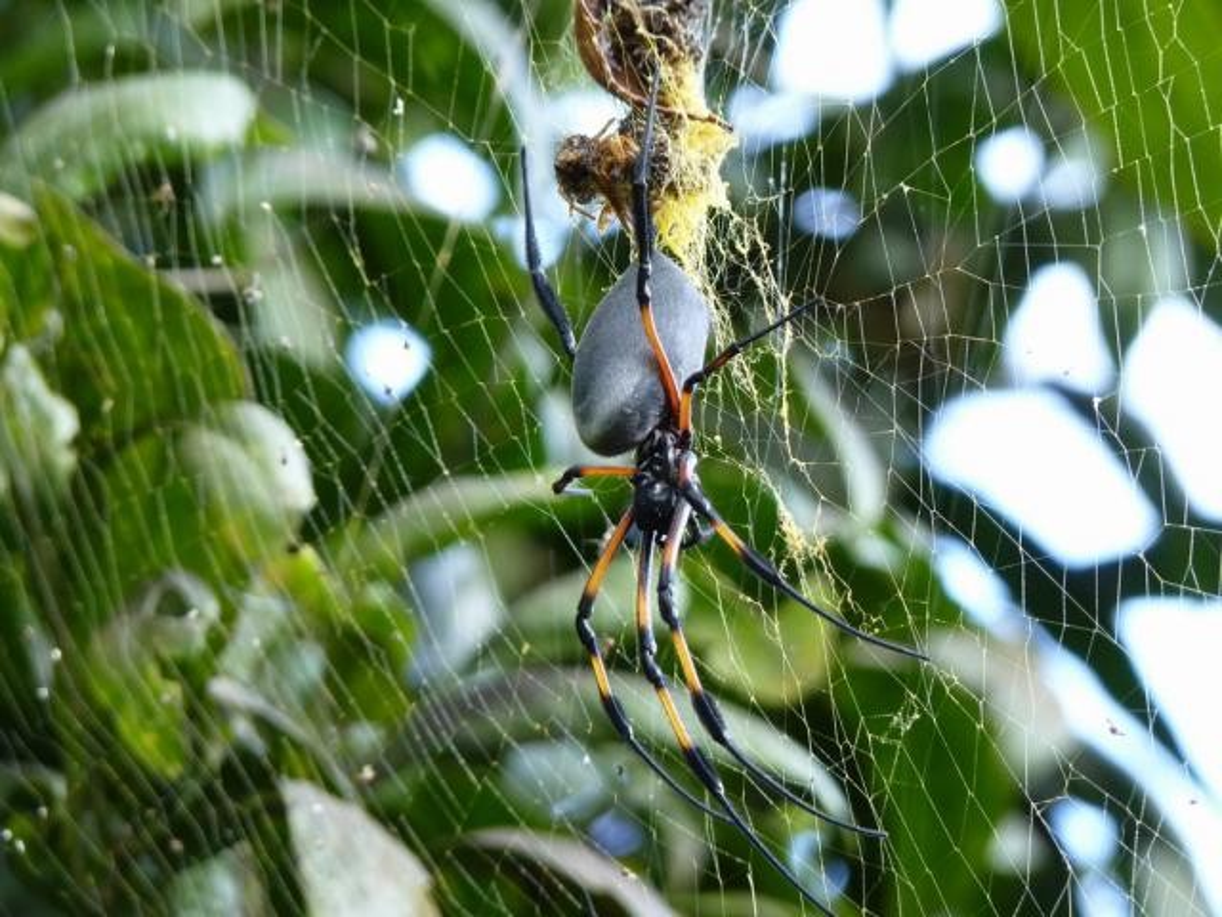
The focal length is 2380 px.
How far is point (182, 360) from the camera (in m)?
0.398
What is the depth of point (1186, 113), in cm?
28.2
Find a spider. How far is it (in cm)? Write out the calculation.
Position in the image: (665, 486)
Endpoints: (653, 79), (820, 910)
Apparent span = √((820 − 653)² + (910 − 79)²) = 848 px
True span ≈ 10.5 cm
Distance = focal length × true span ÷ apparent span = 2380 × 10.5 ÷ 848 = 29.5 cm
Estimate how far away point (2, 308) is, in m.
0.405
